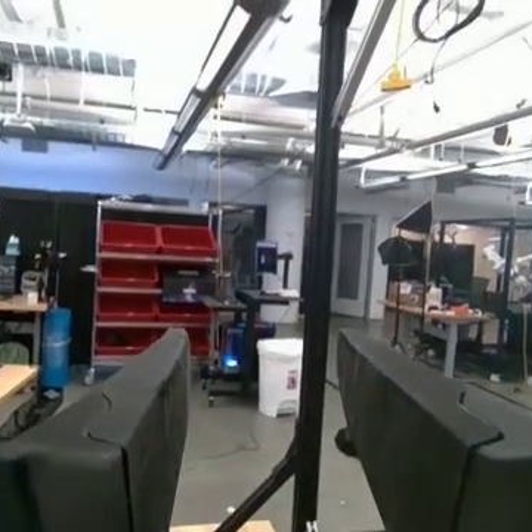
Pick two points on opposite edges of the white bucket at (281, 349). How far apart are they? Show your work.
Real span: about 63.7 cm
Opposite edges: (280, 339), (280, 414)
Span in pixels = 414 - 339 = 75 px
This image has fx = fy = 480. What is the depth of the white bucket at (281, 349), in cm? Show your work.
Depth = focal length * real span / span in pixels = 480 * 63.7 / 75 = 407.7 cm
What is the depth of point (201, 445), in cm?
346.1
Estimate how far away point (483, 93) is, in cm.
432.8
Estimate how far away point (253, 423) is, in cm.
395.0
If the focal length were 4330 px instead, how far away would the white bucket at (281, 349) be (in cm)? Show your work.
Depth = focal length * real span / span in pixels = 4330 * 63.7 / 75 = 3677.6 cm
